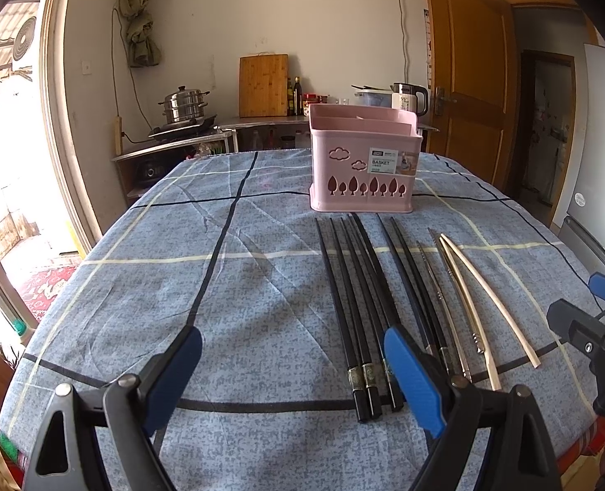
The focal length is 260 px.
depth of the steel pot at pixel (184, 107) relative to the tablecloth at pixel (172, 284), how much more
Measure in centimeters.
93.7 cm
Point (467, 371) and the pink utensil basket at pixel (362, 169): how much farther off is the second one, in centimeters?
17.4 cm
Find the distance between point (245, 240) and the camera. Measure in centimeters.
27.7 cm
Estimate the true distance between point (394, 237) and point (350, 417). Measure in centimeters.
20.8 cm
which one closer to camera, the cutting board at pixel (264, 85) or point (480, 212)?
point (480, 212)
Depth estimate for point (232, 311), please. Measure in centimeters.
19.3 cm
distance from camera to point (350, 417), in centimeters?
12.2 cm
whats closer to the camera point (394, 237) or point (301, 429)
point (301, 429)
